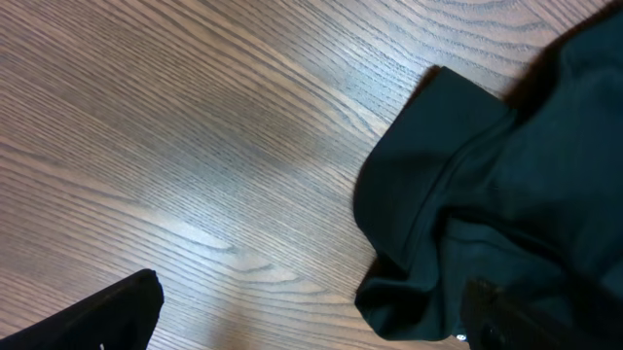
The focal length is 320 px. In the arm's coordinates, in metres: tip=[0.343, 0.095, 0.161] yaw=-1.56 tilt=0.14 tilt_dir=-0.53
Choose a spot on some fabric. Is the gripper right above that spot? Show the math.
Fabric: pixel (488, 202)
Where the gripper would land: (297, 148)
Error right in the image ~ 0.171 m
Error up in the image ~ -0.052 m
Image right, in the arm's axes = (cos(yaw), sin(yaw)) = (cos(-1.56), sin(-1.56)) = (0.011, -1.000)
Image up, in the arm's axes = (-sin(yaw), cos(yaw)) = (1.000, 0.011)
Move = error right * image right + error up * image up = 0.171 * (0.011, -1.000) + (-0.052) * (1.000, 0.011) = (-0.050, -0.172) m
Target = tip + move = (0.343, 0.095) + (-0.050, -0.172) = (0.293, -0.077) m
Length of the move = sqrt((-0.050)**2 + (-0.172)**2) = 0.179 m
Lined up (within 0.02 m)? 0.179 >= 0.02, so no
